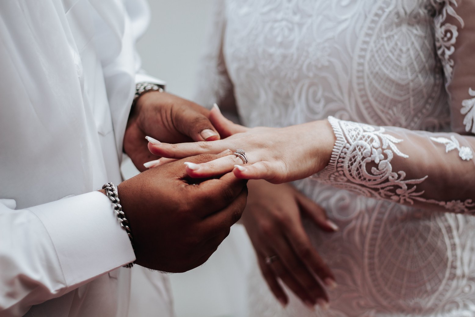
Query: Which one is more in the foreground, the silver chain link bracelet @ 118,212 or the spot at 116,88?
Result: The silver chain link bracelet @ 118,212
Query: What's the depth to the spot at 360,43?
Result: About 55.5cm
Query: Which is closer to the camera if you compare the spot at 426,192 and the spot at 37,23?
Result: The spot at 37,23
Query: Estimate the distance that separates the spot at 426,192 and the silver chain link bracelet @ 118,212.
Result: About 34.0cm
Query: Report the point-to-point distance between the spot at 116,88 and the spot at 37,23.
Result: About 15.6cm
